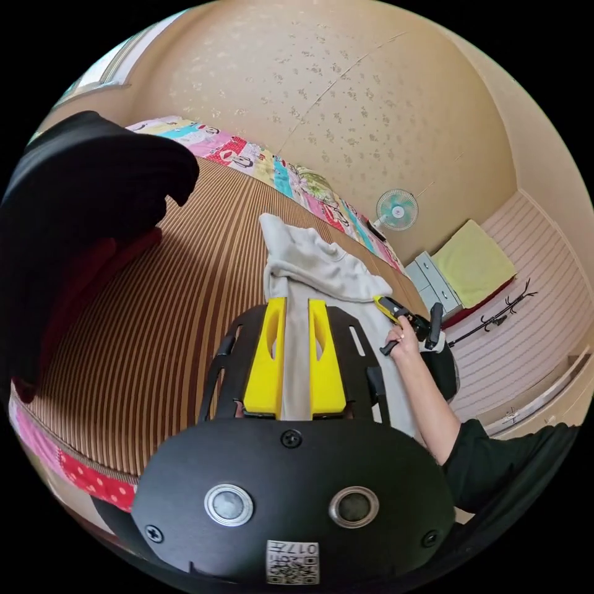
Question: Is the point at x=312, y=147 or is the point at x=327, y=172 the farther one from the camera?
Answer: Ranking the point at x=312, y=147 and the point at x=327, y=172 by depth, the farther comes out as the point at x=327, y=172.

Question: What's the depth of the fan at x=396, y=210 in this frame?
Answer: The picture puts the fan at x=396, y=210 at a depth of 131.0 centimetres.

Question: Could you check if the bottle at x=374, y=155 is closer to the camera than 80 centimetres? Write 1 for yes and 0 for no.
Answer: No bottle in view, so I can't say.

